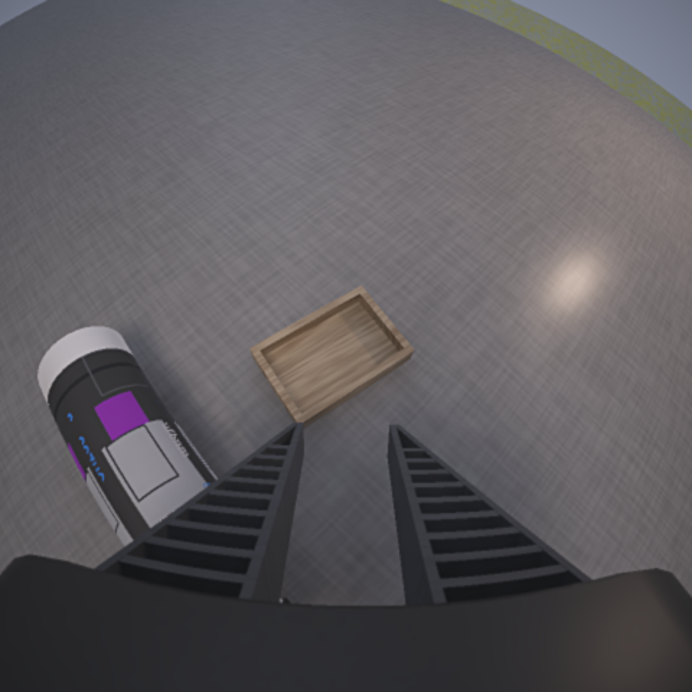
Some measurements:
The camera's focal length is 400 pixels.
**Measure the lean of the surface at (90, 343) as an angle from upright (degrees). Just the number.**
57

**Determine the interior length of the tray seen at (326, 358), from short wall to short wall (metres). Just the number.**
0.06

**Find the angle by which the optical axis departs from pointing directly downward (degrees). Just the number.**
26

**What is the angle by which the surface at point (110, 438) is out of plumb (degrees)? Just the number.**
85

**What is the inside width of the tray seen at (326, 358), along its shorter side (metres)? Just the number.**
0.04

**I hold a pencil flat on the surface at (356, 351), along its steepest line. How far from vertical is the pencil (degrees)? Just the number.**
90

